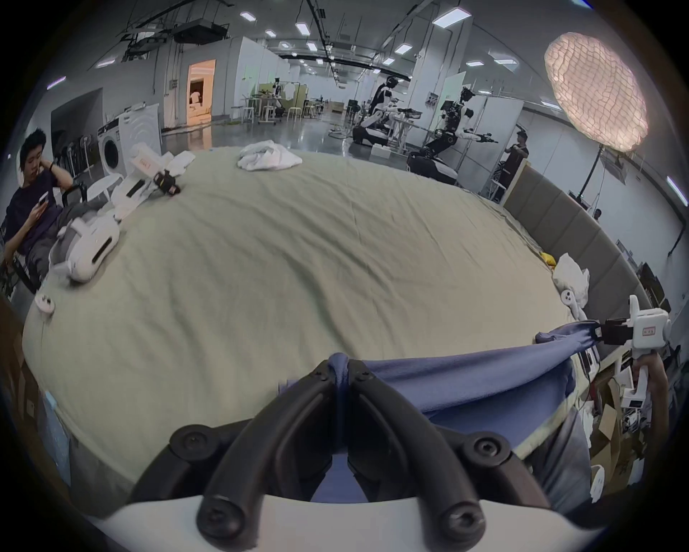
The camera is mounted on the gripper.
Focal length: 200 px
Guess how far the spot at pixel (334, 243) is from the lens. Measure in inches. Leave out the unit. 15.1
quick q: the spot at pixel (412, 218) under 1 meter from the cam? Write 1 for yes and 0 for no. 1
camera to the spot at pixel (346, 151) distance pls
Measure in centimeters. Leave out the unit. 296.1
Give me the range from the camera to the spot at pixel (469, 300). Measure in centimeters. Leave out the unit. 36.2
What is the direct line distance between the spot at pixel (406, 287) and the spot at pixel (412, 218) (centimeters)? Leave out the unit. 27.9
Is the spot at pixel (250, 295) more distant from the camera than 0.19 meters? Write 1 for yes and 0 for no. 1
